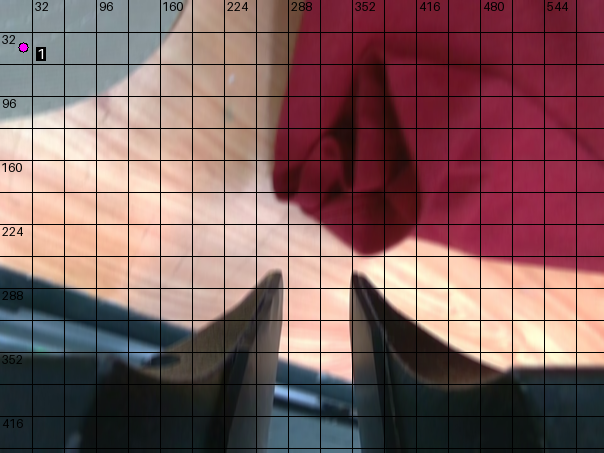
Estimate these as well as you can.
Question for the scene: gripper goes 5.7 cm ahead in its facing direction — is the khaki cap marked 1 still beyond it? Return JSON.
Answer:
{"value": false}
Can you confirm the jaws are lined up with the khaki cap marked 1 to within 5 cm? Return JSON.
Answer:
{"value": false}
